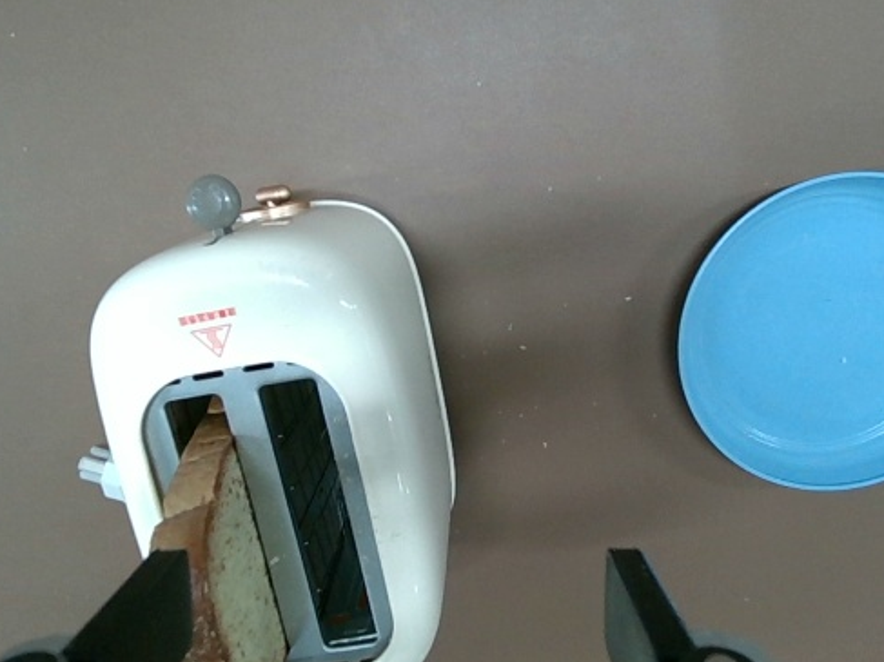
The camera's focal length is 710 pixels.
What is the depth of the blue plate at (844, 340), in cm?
44.7
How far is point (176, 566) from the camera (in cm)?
14.3
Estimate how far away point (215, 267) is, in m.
0.28
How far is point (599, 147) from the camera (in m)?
0.42
